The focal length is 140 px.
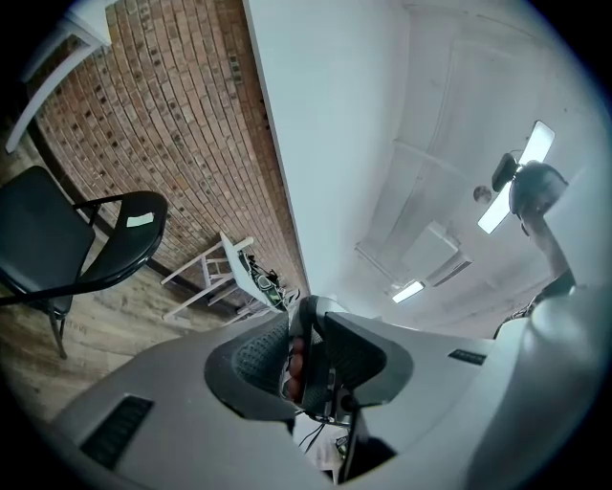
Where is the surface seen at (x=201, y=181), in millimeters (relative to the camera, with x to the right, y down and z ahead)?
(-703, -419, 810)

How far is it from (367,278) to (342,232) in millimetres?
2041

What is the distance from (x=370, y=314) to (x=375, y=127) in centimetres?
419.2

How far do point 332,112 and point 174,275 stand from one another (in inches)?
71.62

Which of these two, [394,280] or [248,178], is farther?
[394,280]

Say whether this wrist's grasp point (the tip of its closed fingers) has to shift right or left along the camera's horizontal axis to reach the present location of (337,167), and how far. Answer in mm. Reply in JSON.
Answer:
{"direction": "right", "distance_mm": 298}

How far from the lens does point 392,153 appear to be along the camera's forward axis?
1.607m

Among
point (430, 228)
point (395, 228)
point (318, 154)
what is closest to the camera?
point (318, 154)

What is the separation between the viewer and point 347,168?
1366 mm

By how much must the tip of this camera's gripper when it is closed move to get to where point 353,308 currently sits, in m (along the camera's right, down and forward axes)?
(1.421, 1.898, 3.860)

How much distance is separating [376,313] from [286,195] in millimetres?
3927

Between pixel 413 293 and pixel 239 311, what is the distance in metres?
3.129

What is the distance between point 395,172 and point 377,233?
1307 millimetres

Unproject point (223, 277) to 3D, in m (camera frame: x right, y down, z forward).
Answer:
(-0.611, 0.253, 0.979)

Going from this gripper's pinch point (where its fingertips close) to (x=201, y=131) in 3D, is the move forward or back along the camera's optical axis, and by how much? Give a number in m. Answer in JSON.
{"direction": "forward", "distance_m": 0.505}

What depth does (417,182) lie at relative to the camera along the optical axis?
156.9 cm

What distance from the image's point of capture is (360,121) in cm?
102.2

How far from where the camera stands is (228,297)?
5.824ft

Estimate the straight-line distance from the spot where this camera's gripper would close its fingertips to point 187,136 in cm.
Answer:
107.8

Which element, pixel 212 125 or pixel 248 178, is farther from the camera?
pixel 248 178

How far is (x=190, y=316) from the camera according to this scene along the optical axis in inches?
42.67

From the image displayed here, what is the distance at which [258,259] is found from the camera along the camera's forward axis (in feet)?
5.578

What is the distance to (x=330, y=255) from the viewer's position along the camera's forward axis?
2.558m

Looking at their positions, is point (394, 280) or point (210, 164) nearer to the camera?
point (210, 164)

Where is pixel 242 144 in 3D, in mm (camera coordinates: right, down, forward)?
(-423, -669, 816)

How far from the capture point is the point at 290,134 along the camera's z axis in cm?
82.8

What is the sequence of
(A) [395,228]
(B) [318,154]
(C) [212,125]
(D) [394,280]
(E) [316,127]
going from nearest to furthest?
(C) [212,125] < (E) [316,127] < (B) [318,154] < (A) [395,228] < (D) [394,280]
